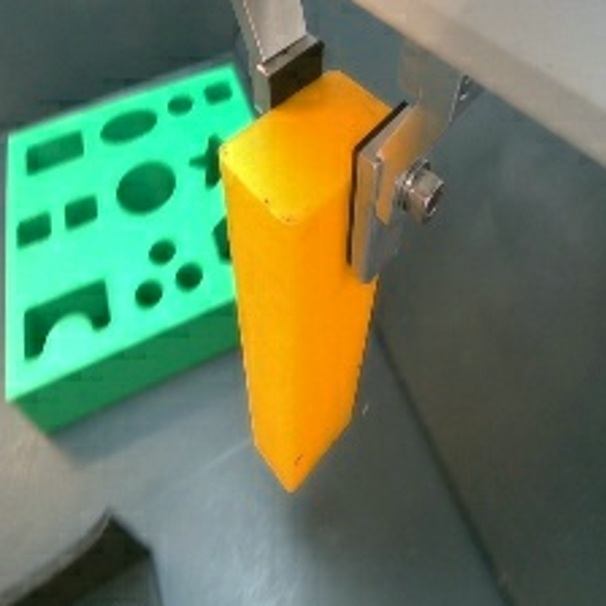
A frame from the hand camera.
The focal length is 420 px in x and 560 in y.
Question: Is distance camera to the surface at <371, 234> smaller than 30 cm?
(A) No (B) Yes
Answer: (B)

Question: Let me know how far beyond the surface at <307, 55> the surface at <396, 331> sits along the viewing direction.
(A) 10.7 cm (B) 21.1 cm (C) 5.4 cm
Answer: (B)

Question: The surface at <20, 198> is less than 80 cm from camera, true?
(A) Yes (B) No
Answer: (A)

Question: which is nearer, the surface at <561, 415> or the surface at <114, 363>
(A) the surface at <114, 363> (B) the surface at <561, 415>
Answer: (B)

